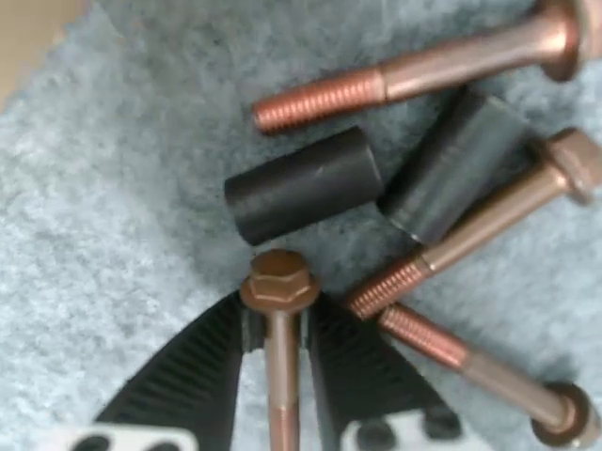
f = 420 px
**Quick check: how far is the copper bolt at pixel (279, 287) from the surface at (468, 198)? Roughly is fine.**
roughly 5 centimetres

**Tell me the distance from the camera to the copper bolt at pixel (279, 287). Roughly is fine.**
It's 10 centimetres away.

**Distance between the surface at (329, 384) and the surface at (435, 62) please
Roughly is fine.**
7 centimetres

**Seen from the camera, which is farther off, the surface at (435, 62) or the surface at (525, 294)?**
That would be the surface at (525, 294).

**Camera-to-surface at (103, 228) range? Roughly is fine.**
11 centimetres from the camera.

**Estimate how far from the lens the surface at (468, 198) is. Roughly is fine.**
10 centimetres, roughly.

